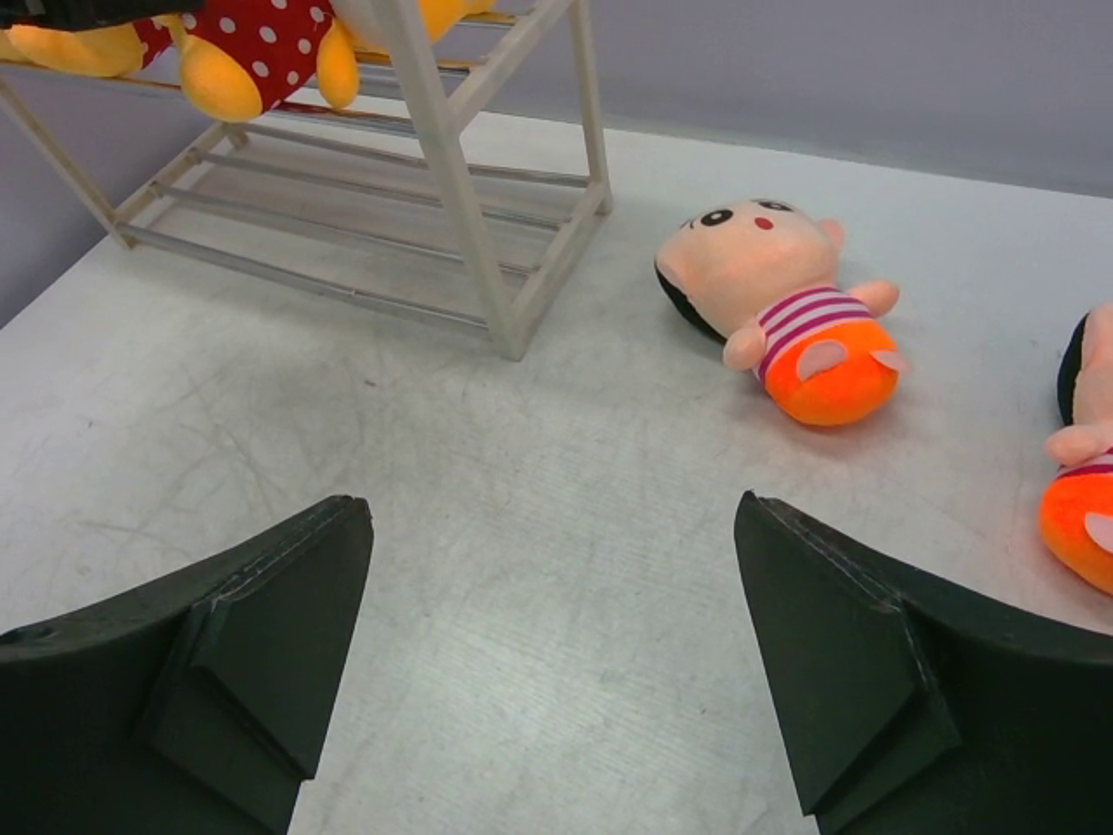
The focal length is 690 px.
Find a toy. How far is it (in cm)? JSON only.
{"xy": [748, 270], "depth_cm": 42.2}
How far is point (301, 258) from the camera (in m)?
0.624
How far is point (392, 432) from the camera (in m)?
0.493
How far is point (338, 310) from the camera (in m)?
0.577
